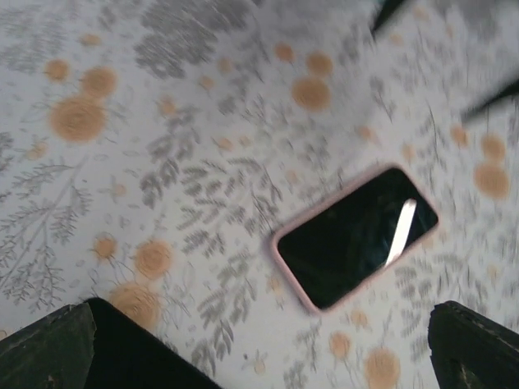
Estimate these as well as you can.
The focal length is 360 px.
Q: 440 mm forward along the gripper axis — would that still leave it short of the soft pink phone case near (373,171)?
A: nope
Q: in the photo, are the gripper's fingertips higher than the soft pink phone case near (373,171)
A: nope
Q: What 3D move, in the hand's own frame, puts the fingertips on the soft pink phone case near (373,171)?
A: 0.109 m to the right / 0.050 m down / 0.246 m forward
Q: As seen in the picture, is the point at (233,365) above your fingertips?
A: nope
